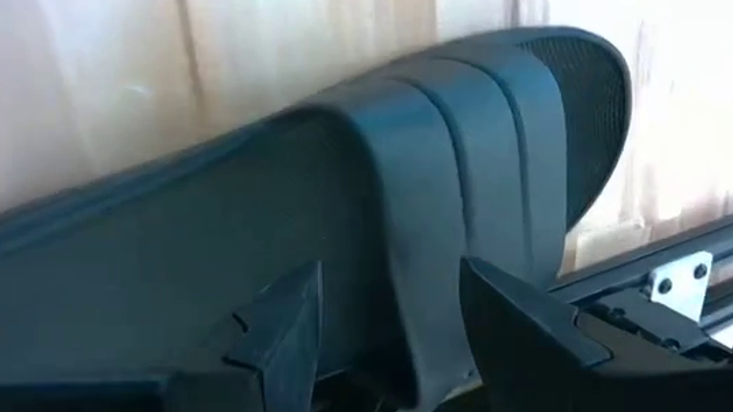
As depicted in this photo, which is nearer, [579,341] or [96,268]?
[579,341]

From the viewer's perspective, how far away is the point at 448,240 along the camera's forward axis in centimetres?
14.7

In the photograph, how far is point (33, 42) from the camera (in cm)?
13.2

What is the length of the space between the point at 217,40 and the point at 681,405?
15.5 centimetres

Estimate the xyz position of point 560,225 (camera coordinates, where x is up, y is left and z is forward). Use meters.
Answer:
(-0.008, -0.077, 0.176)

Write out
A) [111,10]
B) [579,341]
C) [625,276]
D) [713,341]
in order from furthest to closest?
[625,276], [713,341], [111,10], [579,341]

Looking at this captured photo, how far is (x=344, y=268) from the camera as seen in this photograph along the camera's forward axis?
0.170m

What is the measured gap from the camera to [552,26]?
0.661ft

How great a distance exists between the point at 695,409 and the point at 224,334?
0.058 metres

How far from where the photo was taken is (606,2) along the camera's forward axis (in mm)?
210

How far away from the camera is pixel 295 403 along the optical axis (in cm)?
7.7

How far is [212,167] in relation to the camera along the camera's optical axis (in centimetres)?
15.3

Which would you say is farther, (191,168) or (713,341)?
(713,341)

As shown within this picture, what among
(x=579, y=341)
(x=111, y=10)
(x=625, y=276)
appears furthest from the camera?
(x=625, y=276)

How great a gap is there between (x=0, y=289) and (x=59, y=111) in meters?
0.060

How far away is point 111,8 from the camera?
0.137 metres

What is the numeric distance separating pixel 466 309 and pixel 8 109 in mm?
148

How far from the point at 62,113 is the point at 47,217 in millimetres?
34

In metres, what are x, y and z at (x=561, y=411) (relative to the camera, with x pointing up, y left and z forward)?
(-0.030, -0.029, 0.066)

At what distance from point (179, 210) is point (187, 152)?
0.021 meters

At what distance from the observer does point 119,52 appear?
5.57 inches

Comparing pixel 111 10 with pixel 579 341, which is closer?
pixel 579 341

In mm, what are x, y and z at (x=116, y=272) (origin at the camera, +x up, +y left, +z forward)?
(-23, 87, 152)
